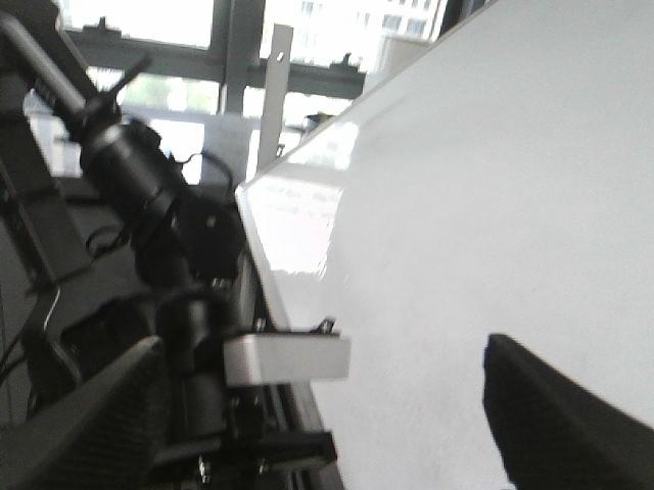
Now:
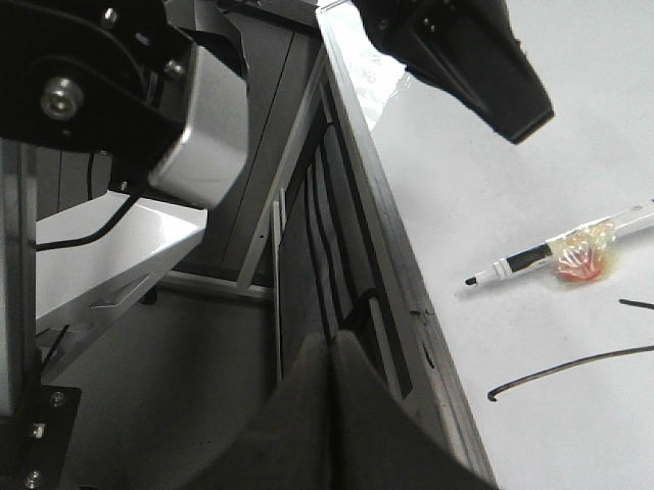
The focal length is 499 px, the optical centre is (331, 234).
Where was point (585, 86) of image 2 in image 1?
[480, 264]
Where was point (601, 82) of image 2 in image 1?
[494, 258]
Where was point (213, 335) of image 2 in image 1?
out of view
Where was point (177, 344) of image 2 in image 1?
out of view
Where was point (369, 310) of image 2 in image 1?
out of view
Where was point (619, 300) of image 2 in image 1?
out of view
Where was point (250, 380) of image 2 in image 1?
out of view
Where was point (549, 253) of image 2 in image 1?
out of view
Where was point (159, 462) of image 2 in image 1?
out of view
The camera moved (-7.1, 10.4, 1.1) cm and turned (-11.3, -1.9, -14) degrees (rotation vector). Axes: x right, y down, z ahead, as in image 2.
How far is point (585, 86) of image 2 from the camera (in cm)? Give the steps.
In image 1: (480, 264)
Lens distortion: small
Without the rotation = (480, 264) rotated by (11.3, 1.9, 14) degrees = (498, 204)
Shift in y = 204 − 86 = 118 px
Pixels from centre = 204 − 234 = -30 px
Depth = (focal length × move down − pixels from centre × move ahead) ÷ shift = (499 × 10.4 − (-30) × 1.1) ÷ 118 = (5189.6 − (-33)) ÷ 118 = 5222.6 ÷ 118 = 44.3 cm
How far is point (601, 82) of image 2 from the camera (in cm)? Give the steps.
In image 1: (494, 258)
Lens distortion: small
Without the rotation = (494, 258) rotated by (11.3, 1.9, 14) degrees = (514, 201)
Shift in y = 201 − 82 = 119 px
Pixels from centre = 201 − 234 = -33 px
Depth = (focal length × move down − pixels from centre × move ahead) ÷ shift = (499 × 10.4 − (-33) × 1.1) ÷ 119 = (5189.6 − (-36.3)) ÷ 119 = 5225.9 ÷ 119 = 43.9 cm
